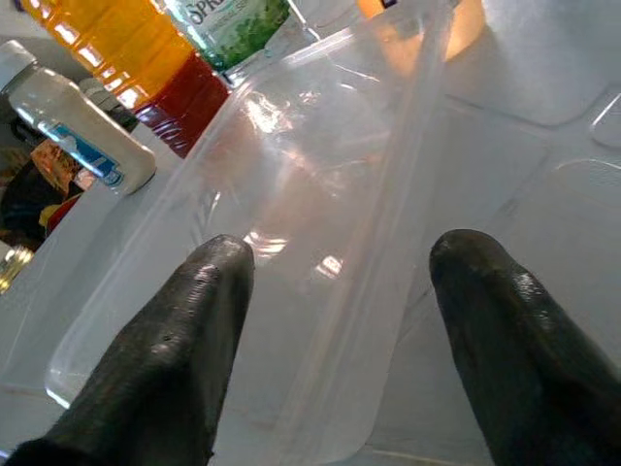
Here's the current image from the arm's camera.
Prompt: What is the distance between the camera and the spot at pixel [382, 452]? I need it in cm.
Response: 7.7 cm

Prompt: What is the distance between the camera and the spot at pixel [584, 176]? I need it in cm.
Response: 10.9 cm

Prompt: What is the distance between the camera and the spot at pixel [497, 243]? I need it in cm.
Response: 9.0 cm

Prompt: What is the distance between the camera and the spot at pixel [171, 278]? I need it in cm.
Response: 7.6 cm

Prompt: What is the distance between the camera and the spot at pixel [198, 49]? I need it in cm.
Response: 22.3 cm

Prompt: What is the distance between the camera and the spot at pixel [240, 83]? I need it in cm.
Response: 22.9 cm

